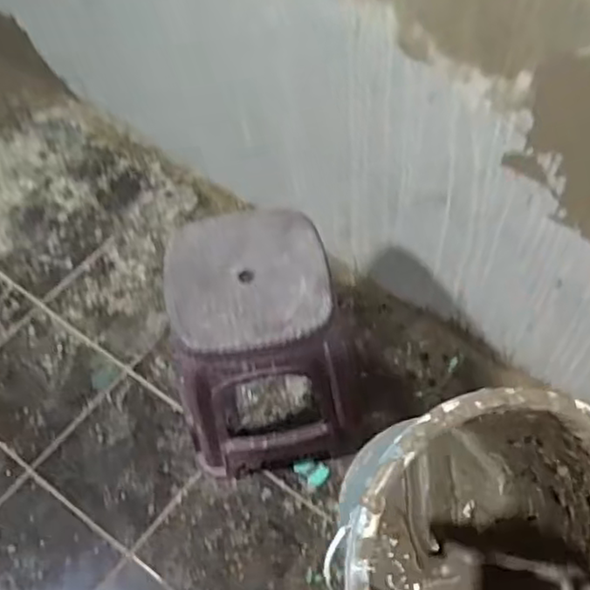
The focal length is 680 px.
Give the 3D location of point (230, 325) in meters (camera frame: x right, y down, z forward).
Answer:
(-0.104, 0.053, 1.105)

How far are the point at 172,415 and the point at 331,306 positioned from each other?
0.595 meters

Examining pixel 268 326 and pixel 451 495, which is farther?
pixel 268 326

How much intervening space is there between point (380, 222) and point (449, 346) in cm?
35.3

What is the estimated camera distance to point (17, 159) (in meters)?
2.002

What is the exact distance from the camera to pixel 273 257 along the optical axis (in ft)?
3.843

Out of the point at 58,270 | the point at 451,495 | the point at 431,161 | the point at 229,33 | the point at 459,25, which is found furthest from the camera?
the point at 58,270

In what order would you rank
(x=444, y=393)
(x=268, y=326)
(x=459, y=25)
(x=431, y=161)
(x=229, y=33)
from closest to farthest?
(x=459, y=25) < (x=268, y=326) < (x=431, y=161) < (x=229, y=33) < (x=444, y=393)

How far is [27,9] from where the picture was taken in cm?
197.0

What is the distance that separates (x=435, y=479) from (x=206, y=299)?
57.9cm

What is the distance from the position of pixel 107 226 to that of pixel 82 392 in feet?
1.600

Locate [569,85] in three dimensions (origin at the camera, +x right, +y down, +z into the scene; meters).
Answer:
(0.369, -0.277, 0.935)

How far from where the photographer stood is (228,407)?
155.1 cm

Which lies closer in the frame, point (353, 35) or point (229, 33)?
point (353, 35)

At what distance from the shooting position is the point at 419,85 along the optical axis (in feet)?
3.639

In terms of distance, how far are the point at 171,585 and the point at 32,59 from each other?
1630 millimetres

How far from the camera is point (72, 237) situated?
6.019 feet

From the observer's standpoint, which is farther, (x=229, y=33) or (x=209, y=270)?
(x=229, y=33)

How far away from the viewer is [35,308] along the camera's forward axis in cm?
172.0

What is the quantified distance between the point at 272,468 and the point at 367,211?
59.4 centimetres

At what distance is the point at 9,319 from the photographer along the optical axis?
5.636 feet

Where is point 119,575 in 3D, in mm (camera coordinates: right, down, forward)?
(-364, 580, 1354)

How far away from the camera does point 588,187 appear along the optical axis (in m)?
1.030
